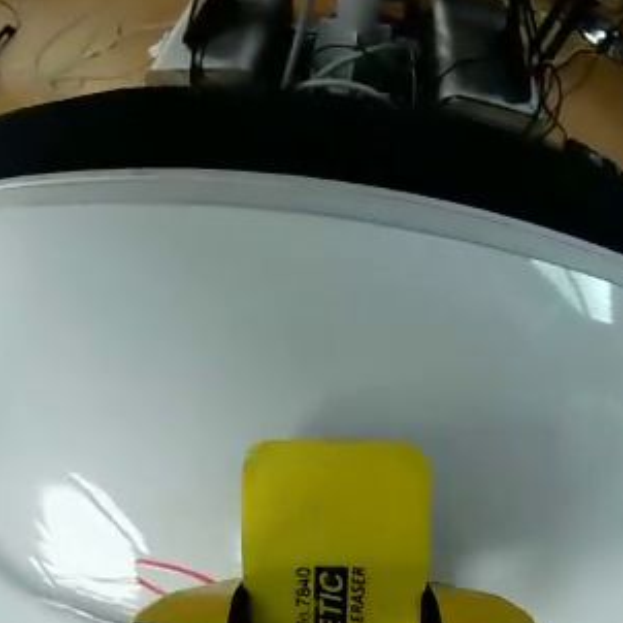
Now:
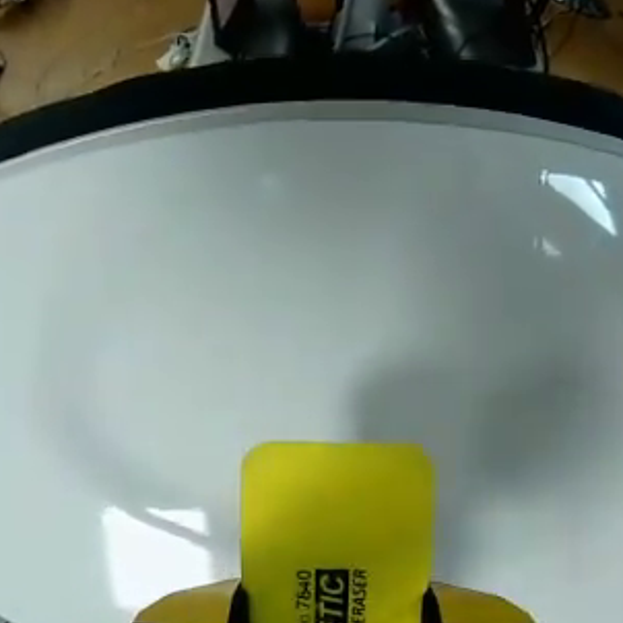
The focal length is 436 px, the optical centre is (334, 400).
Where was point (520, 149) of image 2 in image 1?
[246, 239]
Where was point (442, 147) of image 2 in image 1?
[124, 244]
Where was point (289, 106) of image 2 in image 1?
[3, 188]
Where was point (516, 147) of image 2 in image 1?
[240, 236]
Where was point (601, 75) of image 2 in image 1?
[616, 124]
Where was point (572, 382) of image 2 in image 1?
hidden
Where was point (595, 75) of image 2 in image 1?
[609, 123]
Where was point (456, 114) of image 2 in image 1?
[171, 186]
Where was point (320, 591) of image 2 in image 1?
moved
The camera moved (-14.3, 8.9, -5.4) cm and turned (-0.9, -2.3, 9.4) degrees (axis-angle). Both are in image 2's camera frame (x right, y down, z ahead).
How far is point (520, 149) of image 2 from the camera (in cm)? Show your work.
In image 1: (246, 239)
Lens distortion: too large to triangulate
Depth by eye ≈ 20.4 cm
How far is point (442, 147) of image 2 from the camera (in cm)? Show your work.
In image 1: (124, 244)
Lens distortion: too large to triangulate
Depth by eye ≈ 20.3 cm
